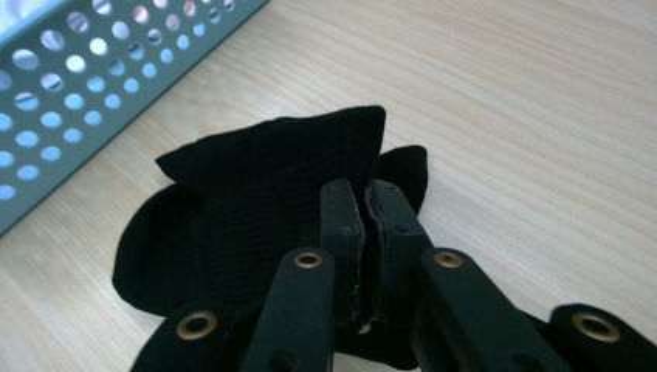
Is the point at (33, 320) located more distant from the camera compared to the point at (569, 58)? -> nope
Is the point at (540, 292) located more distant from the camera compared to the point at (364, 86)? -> nope
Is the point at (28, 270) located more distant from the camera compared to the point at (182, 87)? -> nope
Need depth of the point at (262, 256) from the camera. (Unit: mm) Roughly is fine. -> Close to 168 mm.
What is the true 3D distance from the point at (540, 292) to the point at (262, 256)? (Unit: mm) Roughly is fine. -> Best guess: 138 mm.
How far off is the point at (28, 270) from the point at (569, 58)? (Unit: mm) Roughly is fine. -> 359 mm or so.
